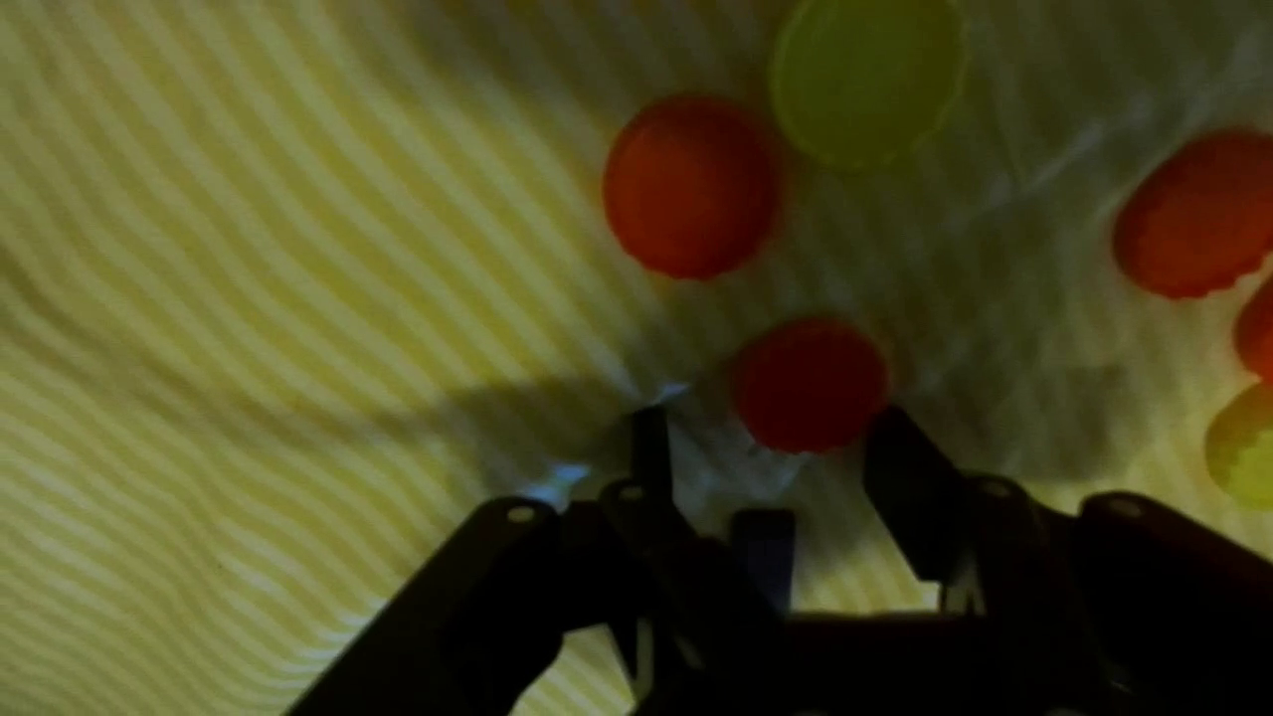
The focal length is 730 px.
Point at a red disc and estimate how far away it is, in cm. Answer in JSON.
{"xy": [1198, 214], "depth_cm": 13.2}
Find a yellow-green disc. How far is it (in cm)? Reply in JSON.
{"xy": [867, 81], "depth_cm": 12.1}
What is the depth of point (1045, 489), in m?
0.17
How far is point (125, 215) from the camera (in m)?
0.13
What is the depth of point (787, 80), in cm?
12.1
